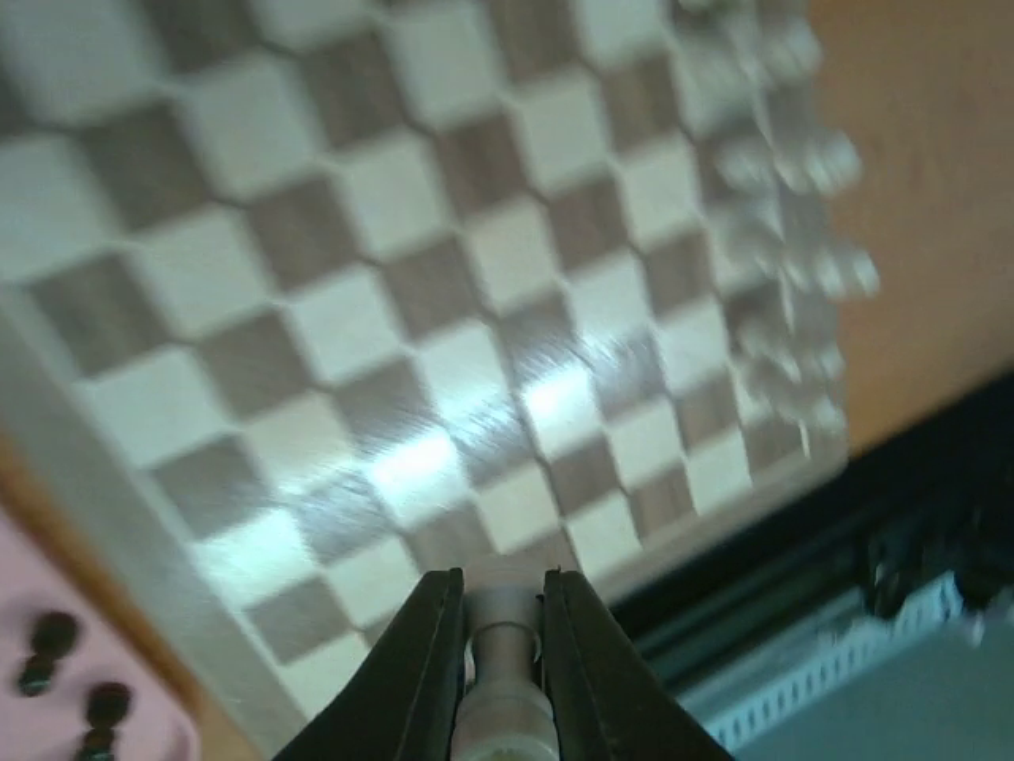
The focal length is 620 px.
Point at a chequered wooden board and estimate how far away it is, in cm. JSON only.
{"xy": [377, 276], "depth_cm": 19.3}
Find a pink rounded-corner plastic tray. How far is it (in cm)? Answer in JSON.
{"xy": [43, 725], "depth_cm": 22.1}
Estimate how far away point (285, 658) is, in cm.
22.8
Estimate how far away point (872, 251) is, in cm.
29.2
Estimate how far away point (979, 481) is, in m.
0.365
